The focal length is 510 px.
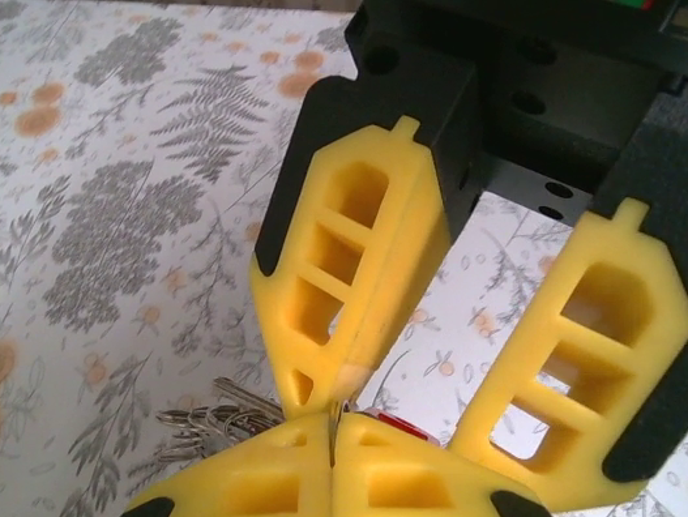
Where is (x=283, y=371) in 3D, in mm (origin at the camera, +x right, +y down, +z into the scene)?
(-12, 22, 98)

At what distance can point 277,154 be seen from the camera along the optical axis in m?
0.411

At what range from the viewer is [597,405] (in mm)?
82

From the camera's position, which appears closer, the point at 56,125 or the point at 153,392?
the point at 153,392

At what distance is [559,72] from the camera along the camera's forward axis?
8.7 centimetres

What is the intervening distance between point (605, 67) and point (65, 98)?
1.642 feet

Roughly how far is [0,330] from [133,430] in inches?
4.74

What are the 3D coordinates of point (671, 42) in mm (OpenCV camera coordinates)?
(48, -32, 76)

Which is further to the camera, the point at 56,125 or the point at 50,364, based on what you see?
the point at 56,125

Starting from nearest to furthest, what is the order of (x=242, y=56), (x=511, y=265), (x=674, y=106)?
(x=674, y=106), (x=511, y=265), (x=242, y=56)

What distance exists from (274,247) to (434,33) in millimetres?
50

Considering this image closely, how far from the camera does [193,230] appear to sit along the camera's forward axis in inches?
14.33

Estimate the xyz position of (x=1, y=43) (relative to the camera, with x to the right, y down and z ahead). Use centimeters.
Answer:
(-36.6, -23.0, 51.9)

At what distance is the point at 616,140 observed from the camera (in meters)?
0.096

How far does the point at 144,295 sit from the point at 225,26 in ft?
1.106

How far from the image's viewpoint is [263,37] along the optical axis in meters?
0.517

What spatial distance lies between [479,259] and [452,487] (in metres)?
0.292

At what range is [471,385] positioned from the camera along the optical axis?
29.4cm

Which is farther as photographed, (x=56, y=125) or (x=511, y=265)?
(x=56, y=125)

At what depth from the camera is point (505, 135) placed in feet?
0.379

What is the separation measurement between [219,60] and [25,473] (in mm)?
388

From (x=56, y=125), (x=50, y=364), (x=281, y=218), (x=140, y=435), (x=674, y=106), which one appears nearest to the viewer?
(x=674, y=106)

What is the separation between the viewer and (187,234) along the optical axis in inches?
14.26
